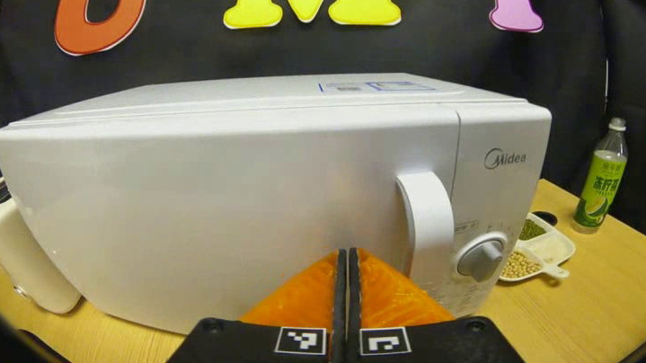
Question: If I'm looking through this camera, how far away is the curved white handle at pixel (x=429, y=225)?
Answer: 11.8 cm

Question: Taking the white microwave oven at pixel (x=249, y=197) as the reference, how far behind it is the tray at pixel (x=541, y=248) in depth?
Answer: 16.5 cm

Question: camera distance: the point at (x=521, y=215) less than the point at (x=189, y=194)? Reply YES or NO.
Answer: NO

